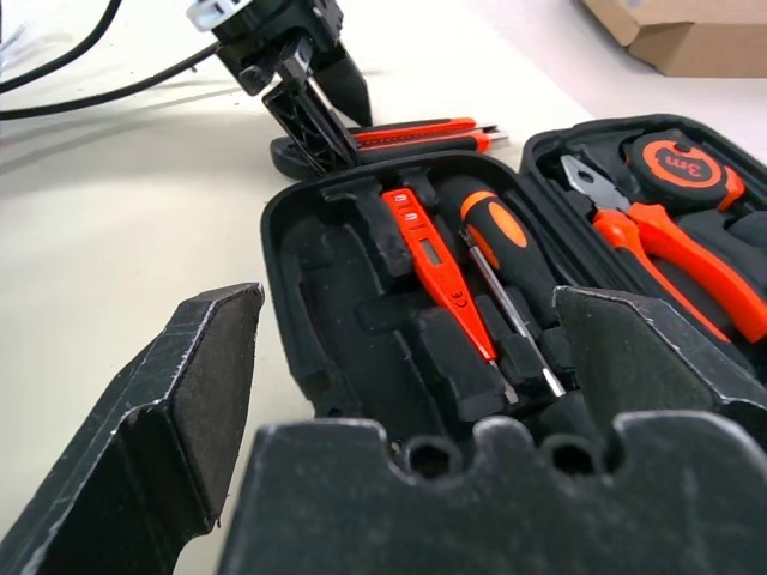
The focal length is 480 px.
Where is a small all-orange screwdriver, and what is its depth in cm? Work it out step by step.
Position in the image: (430, 259)
Endpoints: (425, 288), (461, 270)
Apparent size = sqrt((461 - 425)**2 + (288 - 270)**2) = 40 px
True size ~ 1.9 cm
Distance = focal length * true size / apparent size = 480 * 1.9 / 40 = 22.8 cm
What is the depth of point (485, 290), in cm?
22.8
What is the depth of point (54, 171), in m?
0.270
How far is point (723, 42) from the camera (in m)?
0.342
